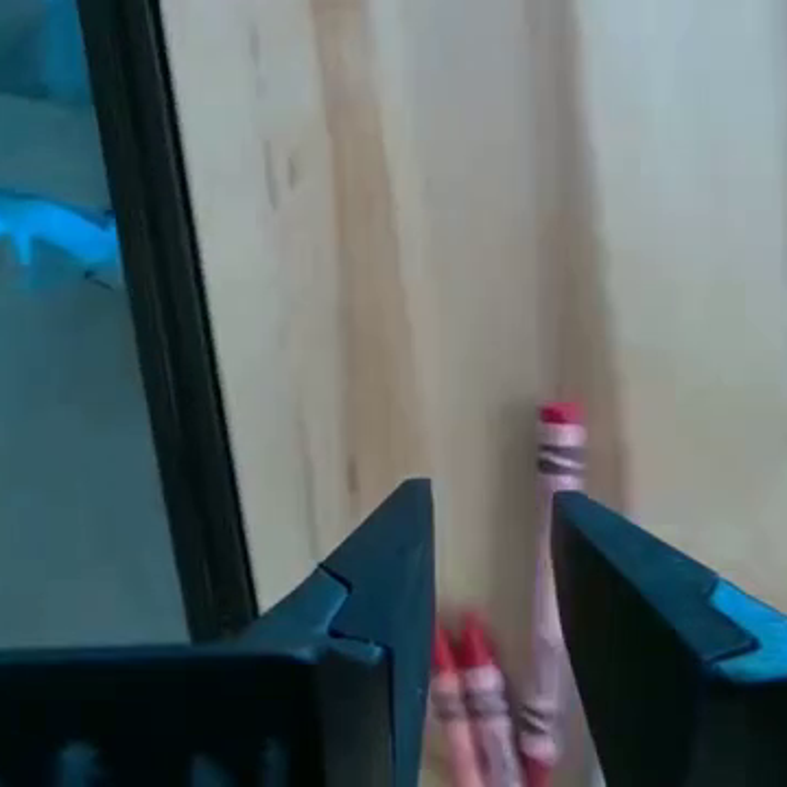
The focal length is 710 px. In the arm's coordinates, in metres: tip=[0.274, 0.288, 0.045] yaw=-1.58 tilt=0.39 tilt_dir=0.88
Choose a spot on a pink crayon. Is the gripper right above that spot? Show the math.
Pink crayon: pixel (558, 416)
Where the gripper would land: (557, 452)
Offset right in the image ≈ 0.000 m
Offset up in the image ≈ 0.008 m
Image right, in the arm's axes = (cos(yaw), sin(yaw)) = (cos(-1.58), sin(-1.58)) = (-0.009, -1.000)
Image up, in the arm's axes = (-sin(yaw), cos(yaw)) = (1.000, -0.009)
Move = offset right × image right + offset up × image up = 0.000 × (-0.009, -1.000) + 0.008 × (1.000, -0.009) = (0.008, 0.000) m
Target = tip + move = (0.274, 0.288) + (0.008, 0.000) = (0.282, 0.288) m
Distance to move = √(0.008² + 0.000²) = 0.008 m
Lined up (within 0.02 m)? 0.008 < 0.02, so yes
